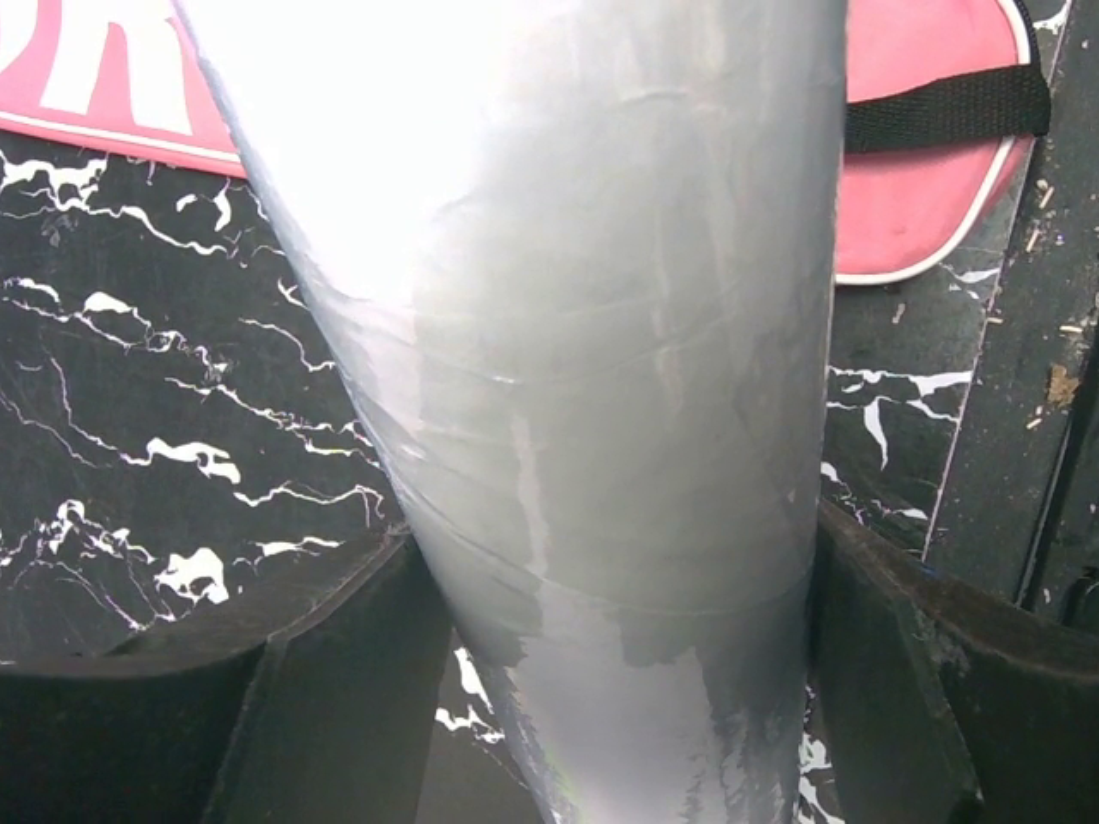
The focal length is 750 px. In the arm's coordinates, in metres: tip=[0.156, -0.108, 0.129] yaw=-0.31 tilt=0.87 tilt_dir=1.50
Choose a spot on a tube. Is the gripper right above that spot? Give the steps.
Tube: at (543, 167)
Where the gripper would land: (627, 507)
Gap right in the picture ~ 0.017 m (as if seen from straight overhead; perspective puts the point's pixel left of the landing spot)
Gap up in the picture ~ 0.042 m
Picture right, in the arm's axes = (cos(yaw), sin(yaw)) = (cos(-0.31), sin(-0.31)) = (0.952, -0.305)
Picture up, in the arm's axes = (-sin(yaw), cos(yaw)) = (0.305, 0.952)
Move = gap right * picture right + gap up * picture up = 0.017 * (0.952, -0.305) + 0.042 * (0.305, 0.952) = (0.029, 0.035) m
New position = tip + move = (0.156, -0.108) + (0.029, 0.035) = (0.185, -0.073) m
Distance to move = sqrt(0.029**2 + 0.035**2) = 0.045 m
Lined up (within 0.02 m)? 0.045 >= 0.02, so no
